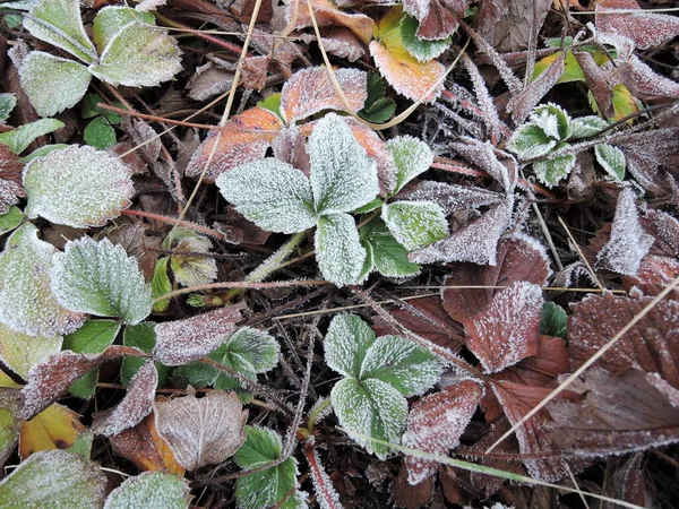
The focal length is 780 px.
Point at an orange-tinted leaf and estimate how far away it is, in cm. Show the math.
Position in the image: (235, 143)
Edges: (187, 174), (277, 117)
Size in the image = sqrt((277 - 187)**2 + (174 - 117)**2) = 107 px
True size ~ 5.4 cm
Depth = focal length * true size / size in the image = 780 * 5.4 / 107 = 39.4 cm
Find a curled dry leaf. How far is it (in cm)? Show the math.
Position in the image: (439, 424)
Edges: (407, 480), (470, 379)
Size in the image = sqrt((470 - 407)**2 + (480 - 379)**2) = 119 px
True size ~ 5.2 cm
Depth = focal length * true size / size in the image = 780 * 5.2 / 119 = 34.1 cm
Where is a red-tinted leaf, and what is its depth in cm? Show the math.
Position in the image: (499, 275)
Edges: (444, 304), (543, 249)
Size in the image = sqrt((543 - 444)**2 + (304 - 249)**2) = 113 px
True size ~ 5.4 cm
Depth = focal length * true size / size in the image = 780 * 5.4 / 113 = 37.3 cm
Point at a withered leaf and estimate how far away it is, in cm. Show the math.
Position in the image: (203, 428)
Edges: (157, 429), (245, 425)
Size in the image = sqrt((245 - 157)**2 + (429 - 425)**2) = 88 px
True size ~ 3.9 cm
Depth = focal length * true size / size in the image = 780 * 3.9 / 88 = 34.6 cm
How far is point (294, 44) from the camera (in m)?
0.411
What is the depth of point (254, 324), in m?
0.378
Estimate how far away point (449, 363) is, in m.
0.355
